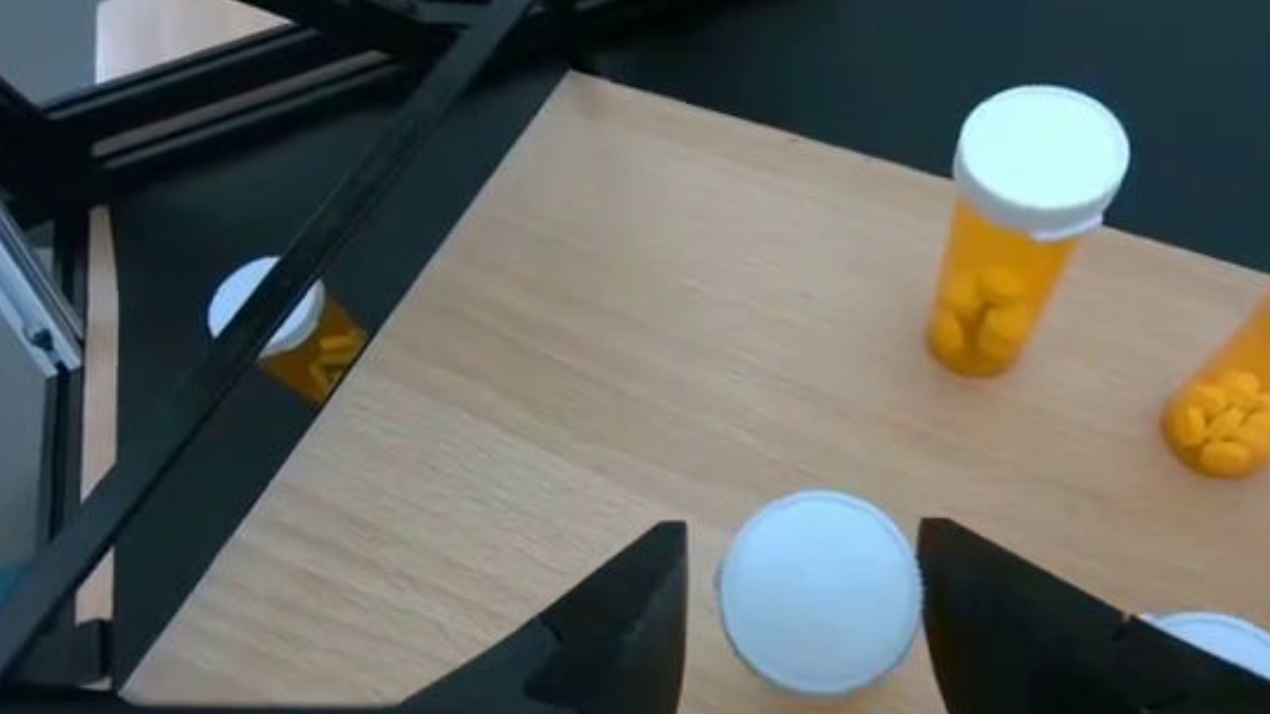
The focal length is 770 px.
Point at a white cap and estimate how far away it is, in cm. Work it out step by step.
Location: (821, 587)
Edges: (749, 523), (892, 666)
Span in pixels = √((892 - 749)² + (666 - 523)²) = 202 px
Physical span ≈ 2.5 cm
Distance from the camera = focal length · physical span / span in pixels = 770 · 2.5 / 202 = 9.5 cm
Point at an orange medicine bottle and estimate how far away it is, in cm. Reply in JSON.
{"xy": [1041, 150], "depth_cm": 12.2}
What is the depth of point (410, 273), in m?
0.197
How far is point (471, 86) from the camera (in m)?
0.192
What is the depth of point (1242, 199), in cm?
35.4
